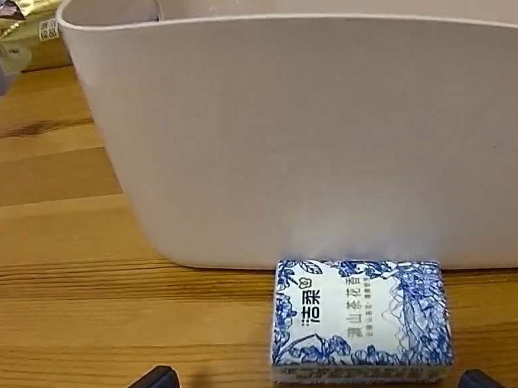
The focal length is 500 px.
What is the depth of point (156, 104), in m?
0.142
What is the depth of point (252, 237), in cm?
18.9
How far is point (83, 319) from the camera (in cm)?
19.9
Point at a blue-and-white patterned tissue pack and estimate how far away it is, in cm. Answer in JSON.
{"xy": [351, 321], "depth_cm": 17.2}
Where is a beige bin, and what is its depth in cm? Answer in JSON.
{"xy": [339, 85], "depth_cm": 13.5}
